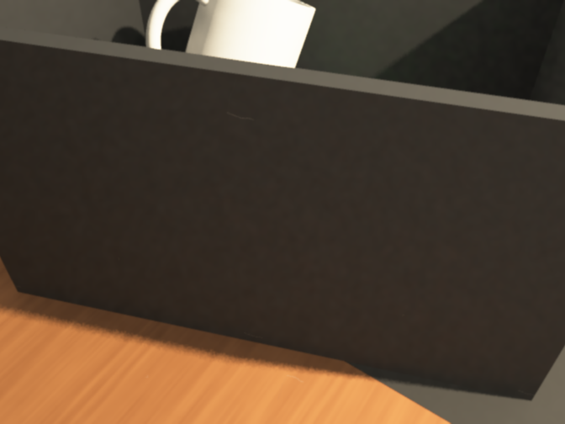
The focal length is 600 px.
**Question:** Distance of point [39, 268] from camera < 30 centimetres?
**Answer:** No.

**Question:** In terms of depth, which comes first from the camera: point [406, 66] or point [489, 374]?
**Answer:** Point [489, 374].

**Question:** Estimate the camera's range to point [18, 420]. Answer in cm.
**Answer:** Around 38.8 centimetres.

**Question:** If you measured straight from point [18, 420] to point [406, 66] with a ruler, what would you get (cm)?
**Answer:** Around 40.6 centimetres.

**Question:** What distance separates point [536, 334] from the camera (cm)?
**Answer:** Around 34.7 centimetres.

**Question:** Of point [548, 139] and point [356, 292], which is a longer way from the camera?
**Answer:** Point [356, 292].

